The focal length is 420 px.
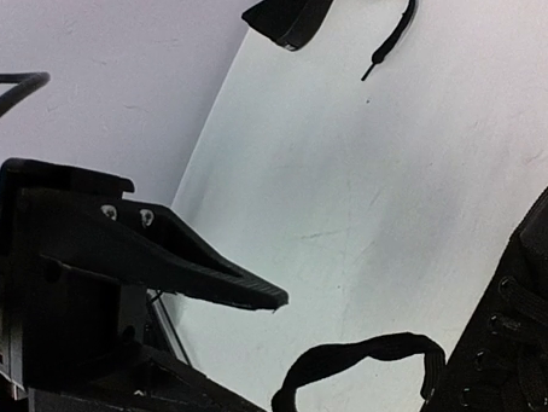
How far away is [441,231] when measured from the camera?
239mm

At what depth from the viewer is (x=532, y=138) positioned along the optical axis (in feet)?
0.662

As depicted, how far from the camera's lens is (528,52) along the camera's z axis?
0.215m

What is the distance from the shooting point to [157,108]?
604 mm

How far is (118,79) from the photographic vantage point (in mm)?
565

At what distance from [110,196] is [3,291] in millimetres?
61

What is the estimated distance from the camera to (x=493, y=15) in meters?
0.243

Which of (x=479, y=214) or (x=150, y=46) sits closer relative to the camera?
(x=479, y=214)

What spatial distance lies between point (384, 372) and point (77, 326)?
186mm

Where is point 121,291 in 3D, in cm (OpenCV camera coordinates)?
(-6.2, 3.4, 15.8)

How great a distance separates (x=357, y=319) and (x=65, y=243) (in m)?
0.210

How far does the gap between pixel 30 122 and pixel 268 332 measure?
45.5 centimetres

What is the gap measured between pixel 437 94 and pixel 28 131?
54.0 cm

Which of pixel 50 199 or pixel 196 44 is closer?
pixel 50 199

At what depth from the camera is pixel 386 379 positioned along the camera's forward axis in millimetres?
239

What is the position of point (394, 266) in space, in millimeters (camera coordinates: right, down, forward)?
(78, 39, 262)

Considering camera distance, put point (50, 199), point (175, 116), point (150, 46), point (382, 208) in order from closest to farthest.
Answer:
point (50, 199), point (382, 208), point (150, 46), point (175, 116)

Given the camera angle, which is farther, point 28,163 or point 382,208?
point 382,208

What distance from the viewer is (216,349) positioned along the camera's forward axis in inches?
16.37

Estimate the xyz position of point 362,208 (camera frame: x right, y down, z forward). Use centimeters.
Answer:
(6.5, 0.2, 30.2)

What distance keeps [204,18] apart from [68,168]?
0.517 meters

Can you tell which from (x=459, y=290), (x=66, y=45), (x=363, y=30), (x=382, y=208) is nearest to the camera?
(x=459, y=290)

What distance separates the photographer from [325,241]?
0.325 m
